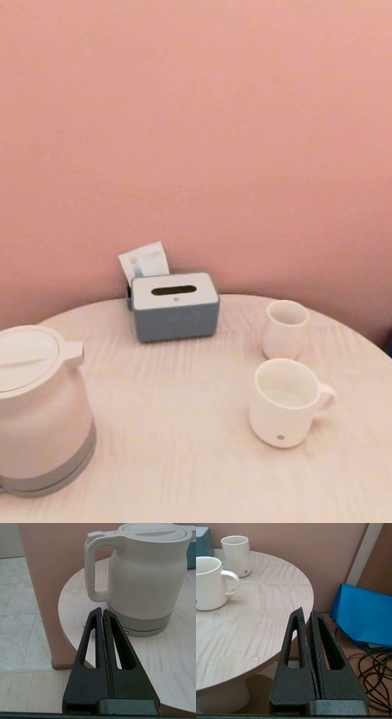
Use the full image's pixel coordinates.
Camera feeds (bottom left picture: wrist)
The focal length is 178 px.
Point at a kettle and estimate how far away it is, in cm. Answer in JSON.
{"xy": [143, 574], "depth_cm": 28.3}
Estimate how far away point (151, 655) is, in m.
0.330
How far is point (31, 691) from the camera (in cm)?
112.4
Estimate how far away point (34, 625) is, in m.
1.580
